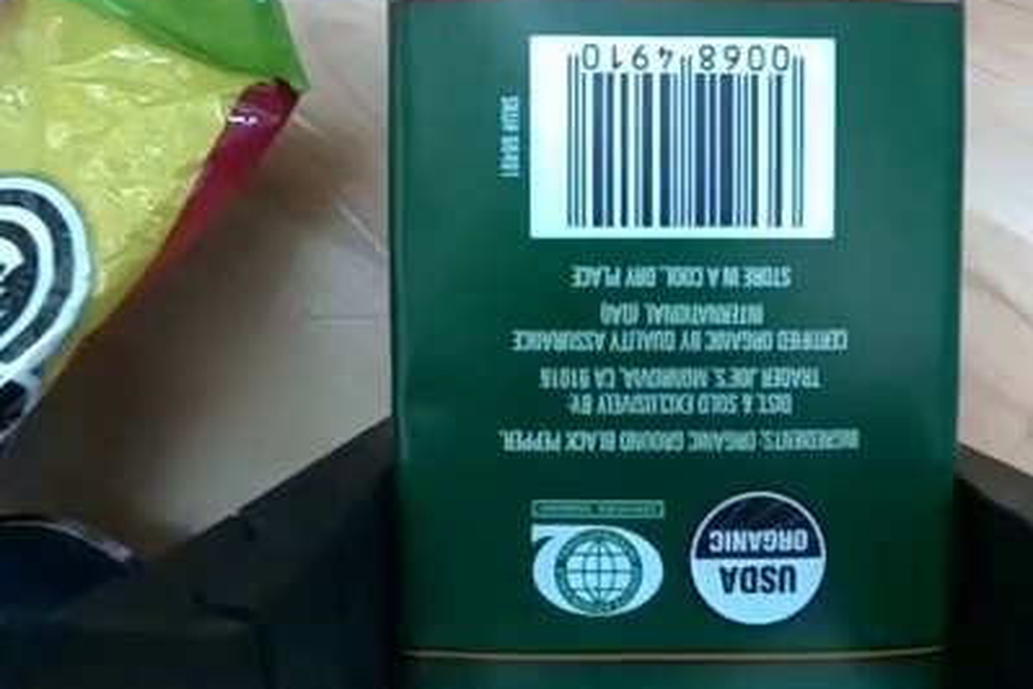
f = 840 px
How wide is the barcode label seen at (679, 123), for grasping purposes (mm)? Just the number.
18

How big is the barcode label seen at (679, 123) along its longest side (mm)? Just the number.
28

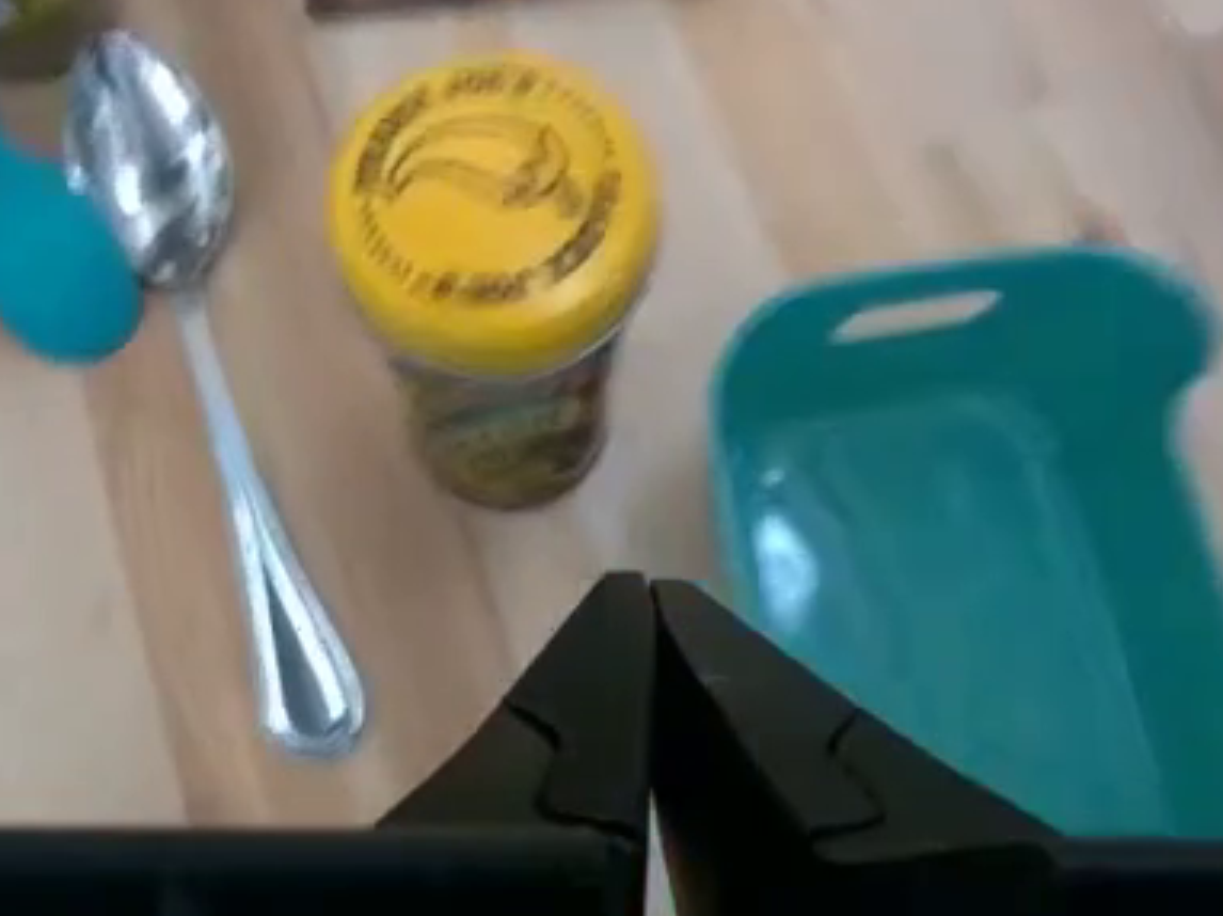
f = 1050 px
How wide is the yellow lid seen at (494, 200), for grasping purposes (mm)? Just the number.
47

